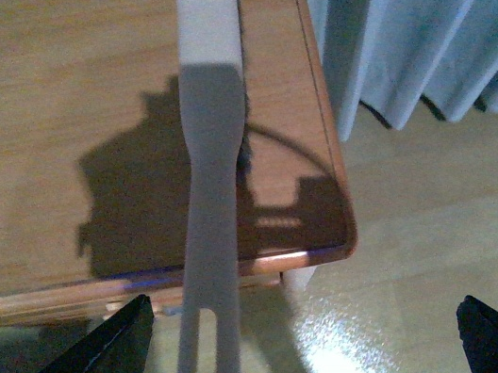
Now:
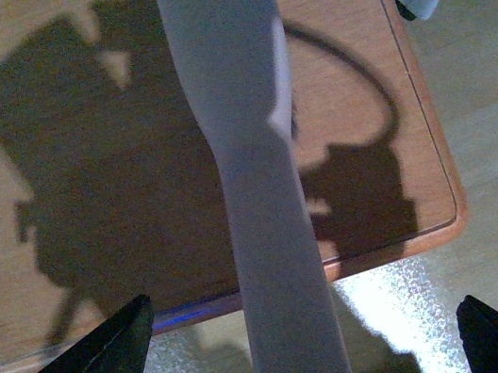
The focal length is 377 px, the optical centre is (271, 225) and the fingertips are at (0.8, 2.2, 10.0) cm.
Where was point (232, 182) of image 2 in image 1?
[196, 173]
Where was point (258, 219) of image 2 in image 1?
[205, 197]
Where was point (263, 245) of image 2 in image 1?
[202, 213]
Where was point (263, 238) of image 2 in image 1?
[202, 210]
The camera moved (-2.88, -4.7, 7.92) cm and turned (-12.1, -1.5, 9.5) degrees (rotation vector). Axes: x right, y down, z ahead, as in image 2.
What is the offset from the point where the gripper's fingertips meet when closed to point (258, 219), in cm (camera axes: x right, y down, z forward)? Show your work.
Same point in image 1: (205, 197)
Lens distortion: small
With the camera's turn undone = (205, 197) rotated by (12.1, 1.5, -9.5) degrees = (202, 126)
Parallax in y = 126 - 219 = -93 px
Pixels from centre = 126 - 225 = -99 px
Depth = (focal length * move down - pixels from centre * move ahead) / parallax = (377 * (-4.7) - (-99) * 7.92) / (-93) = (-1771.9 - (-784.08)) / (-93) = -987.82 / (-93) = 10.6 cm
Right of the camera = (x - centre x) * depth / focal length = (258 - 271) * 10.6 / 377 = -0.4 cm
Down from the camera = (y - centre y) * depth / focal length = (219 - 225) * 10.6 / 377 = -0.2 cm
Offset = (right, down, depth) - fingertips = (-0.4, -0.2, 10.6) - (0.8, 2.2, 10.0) = (-1.2, -2.4, 0.6) cm
Would closing now pinch that exact spot? no
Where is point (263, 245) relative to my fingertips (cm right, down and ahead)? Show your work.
Same point in image 1: (202, 213)
Lens distortion: small
With the camera's turn undone = (202, 213) rotated by (12.1, 1.5, -9.5) degrees = (203, 143)
Parallax in y = 143 - 245 = -102 px
Pixels from centre = 143 - 225 = -82 px
Depth = (focal length * move down - pixels from centre * move ahead) / parallax = (377 * (-4.7) - (-82) * 7.92) / (-102) = (-1771.9 - (-649.44)) / (-102) = -1122.46 / (-102) = 11.0 cm
Right of the camera = (x - centre x) * depth / focal length = (263 - 271) * 11.0 / 377 = -0.2 cm
Down from the camera = (y - centre y) * depth / focal length = (245 - 225) * 11.0 / 377 = 0.6 cm
Offset = (right, down, depth) - fingertips = (-0.2, 0.6, 11.0) - (0.8, 2.2, 10.0) = (-1.0, -1.6, 1.0) cm
Would closing now pinch that exact spot? no
